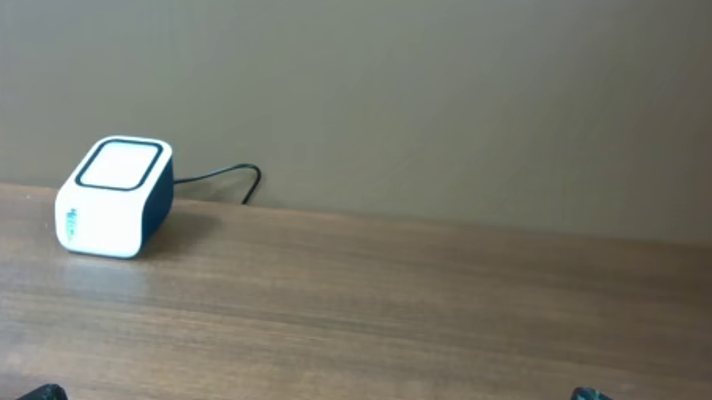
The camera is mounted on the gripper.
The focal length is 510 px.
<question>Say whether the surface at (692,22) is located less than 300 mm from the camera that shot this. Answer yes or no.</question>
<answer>No</answer>
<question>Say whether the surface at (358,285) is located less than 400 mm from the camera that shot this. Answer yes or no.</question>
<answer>No</answer>
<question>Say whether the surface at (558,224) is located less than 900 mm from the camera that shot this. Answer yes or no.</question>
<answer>Yes</answer>
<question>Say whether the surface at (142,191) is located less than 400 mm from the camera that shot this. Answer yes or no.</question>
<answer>No</answer>
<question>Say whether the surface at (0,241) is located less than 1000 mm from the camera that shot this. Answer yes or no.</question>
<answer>Yes</answer>
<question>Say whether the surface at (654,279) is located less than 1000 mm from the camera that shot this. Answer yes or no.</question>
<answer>Yes</answer>
